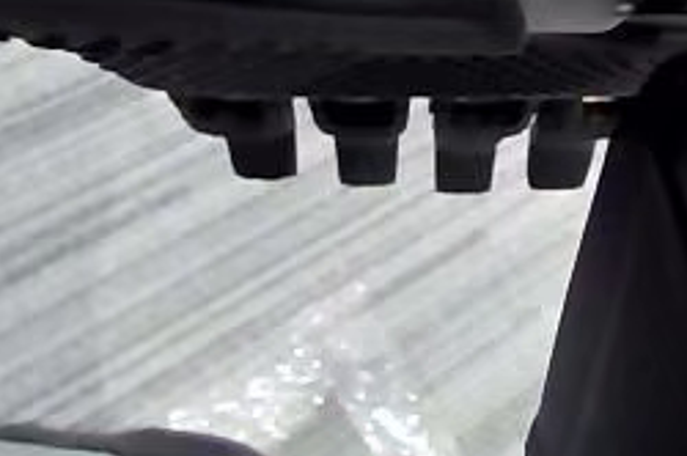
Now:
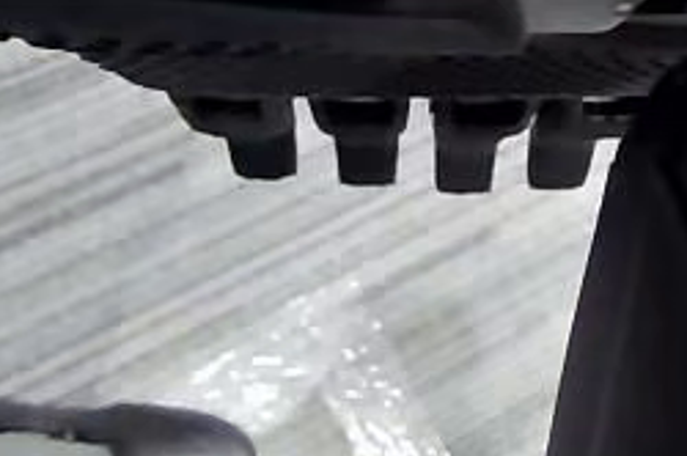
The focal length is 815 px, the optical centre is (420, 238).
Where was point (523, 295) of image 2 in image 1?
[515, 292]
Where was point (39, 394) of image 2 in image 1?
[62, 418]
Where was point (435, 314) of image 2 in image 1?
[436, 315]
